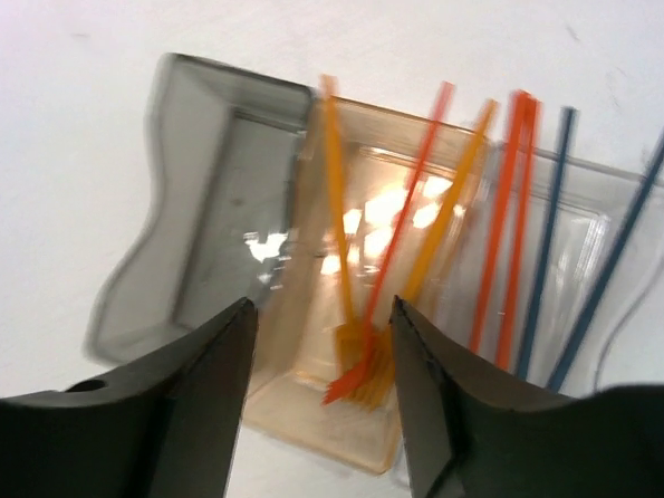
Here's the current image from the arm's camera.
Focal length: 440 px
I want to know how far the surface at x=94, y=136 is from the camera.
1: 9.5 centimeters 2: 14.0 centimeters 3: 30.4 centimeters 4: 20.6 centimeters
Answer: 3
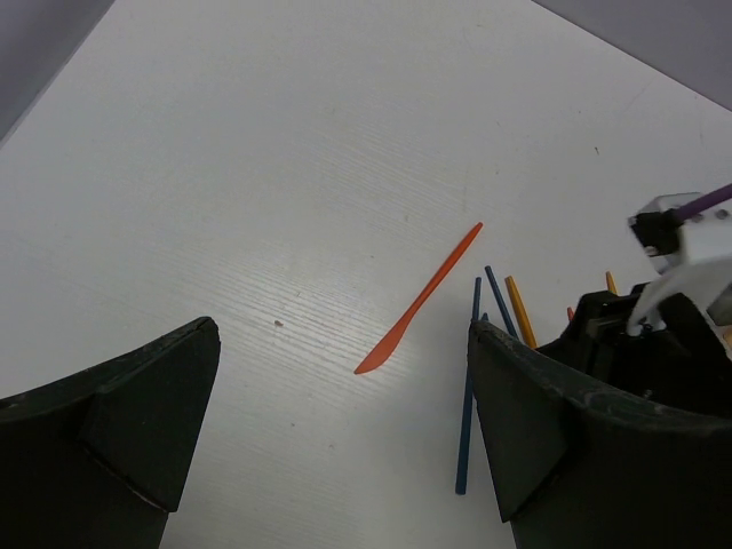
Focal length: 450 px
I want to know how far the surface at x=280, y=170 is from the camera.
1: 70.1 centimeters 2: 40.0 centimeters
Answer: 2
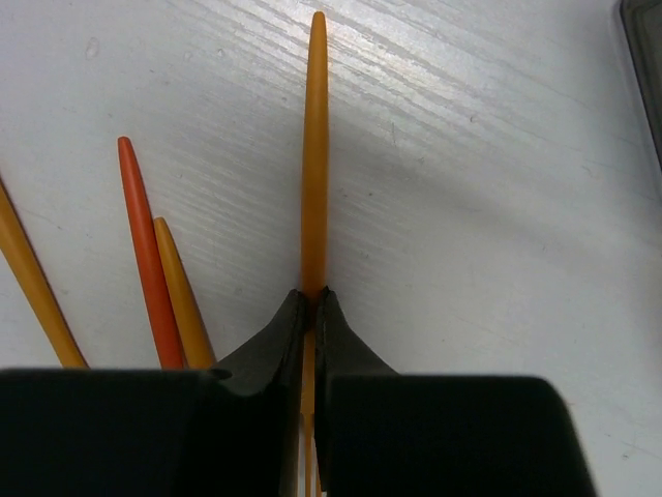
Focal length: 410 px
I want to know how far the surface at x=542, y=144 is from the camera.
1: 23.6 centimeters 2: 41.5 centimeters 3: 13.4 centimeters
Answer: 3
